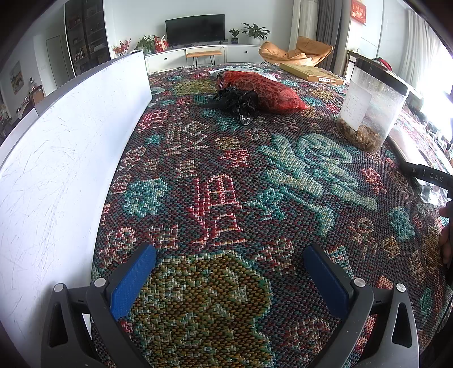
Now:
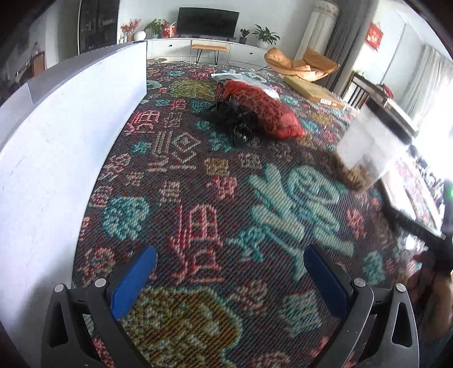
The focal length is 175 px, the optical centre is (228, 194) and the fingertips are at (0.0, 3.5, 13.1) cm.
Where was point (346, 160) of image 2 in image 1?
[351, 123]
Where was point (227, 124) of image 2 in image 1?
[230, 105]
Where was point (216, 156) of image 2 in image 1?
[225, 134]
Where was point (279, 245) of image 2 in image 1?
[299, 202]
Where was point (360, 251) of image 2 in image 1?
[384, 206]
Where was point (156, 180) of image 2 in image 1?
[172, 161]
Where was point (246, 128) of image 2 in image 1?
[249, 106]
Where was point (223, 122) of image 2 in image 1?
[227, 105]
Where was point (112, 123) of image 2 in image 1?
[123, 124]
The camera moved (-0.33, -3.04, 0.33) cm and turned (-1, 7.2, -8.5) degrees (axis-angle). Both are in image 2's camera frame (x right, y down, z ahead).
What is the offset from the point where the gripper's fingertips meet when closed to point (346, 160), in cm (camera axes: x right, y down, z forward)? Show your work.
In image 1: (351, 123)
Lens distortion: too large to triangulate
Depth by eye ≈ 19.2 cm
Right of the camera ≈ 15.7 cm
Down from the camera ≈ -4.6 cm
From the fingertips = (right, down, depth) - fingertips = (15.7, -4.6, 19.2) - (0.0, 3.5, 13.1) = (15.7, -8.1, 6.1) cm
Is that point where the fingertips would close? no
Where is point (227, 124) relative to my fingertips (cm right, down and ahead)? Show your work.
In image 1: (230, 105)
Lens distortion: too large to triangulate
Depth by eye ≈ 19.2 cm
Right of the camera ≈ -0.2 cm
Down from the camera ≈ -8.2 cm
From the fingertips = (right, down, depth) - fingertips = (-0.2, -8.2, 19.2) - (0.0, 3.5, 13.1) = (-0.2, -11.7, 6.1) cm
Is that point where the fingertips would close? no
